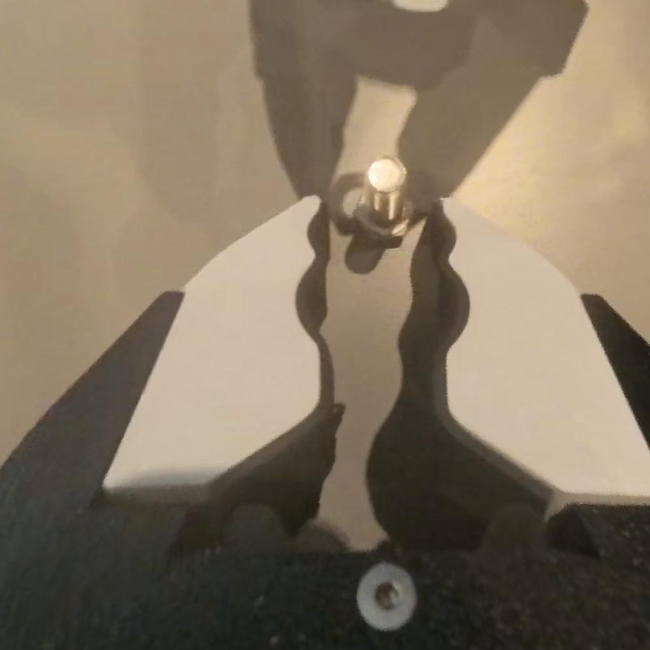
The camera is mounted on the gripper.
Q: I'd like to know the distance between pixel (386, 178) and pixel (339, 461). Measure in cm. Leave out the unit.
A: 7.7
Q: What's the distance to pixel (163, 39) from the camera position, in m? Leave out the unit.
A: 0.155
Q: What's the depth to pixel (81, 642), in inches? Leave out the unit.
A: 2.2
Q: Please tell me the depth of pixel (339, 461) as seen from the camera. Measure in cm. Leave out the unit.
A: 14.4
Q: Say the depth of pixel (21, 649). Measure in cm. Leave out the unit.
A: 5.9
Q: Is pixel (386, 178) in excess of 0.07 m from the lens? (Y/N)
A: Y
